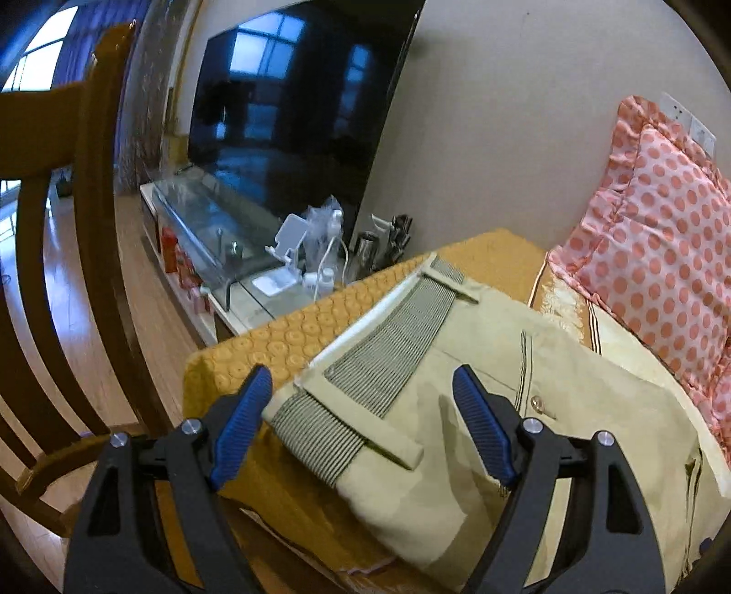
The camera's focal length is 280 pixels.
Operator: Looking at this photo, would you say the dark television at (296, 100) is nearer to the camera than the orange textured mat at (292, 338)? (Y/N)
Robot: N
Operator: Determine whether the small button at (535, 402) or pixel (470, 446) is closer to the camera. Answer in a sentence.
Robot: Between the small button at (535, 402) and pixel (470, 446), the one more in the foreground is pixel (470, 446).
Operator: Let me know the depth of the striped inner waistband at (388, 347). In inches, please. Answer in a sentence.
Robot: The z-distance from the camera to the striped inner waistband at (388, 347) is 6 in.
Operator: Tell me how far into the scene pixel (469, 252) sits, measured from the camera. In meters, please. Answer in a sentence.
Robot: The z-distance from the camera to pixel (469, 252) is 0.34 m.
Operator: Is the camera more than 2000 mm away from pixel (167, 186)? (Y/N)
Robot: N
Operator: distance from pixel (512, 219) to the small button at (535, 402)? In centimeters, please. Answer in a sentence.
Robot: A straight line from pixel (512, 219) to the small button at (535, 402) would be 53 cm long.
